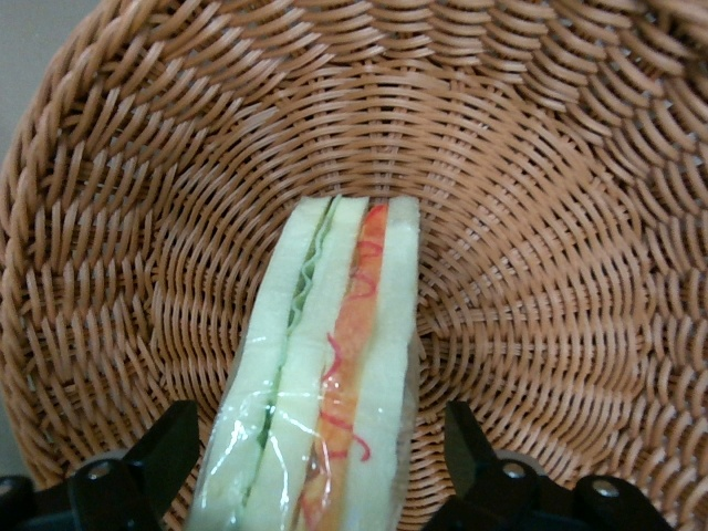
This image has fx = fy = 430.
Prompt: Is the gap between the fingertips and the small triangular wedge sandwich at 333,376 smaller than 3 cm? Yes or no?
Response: no

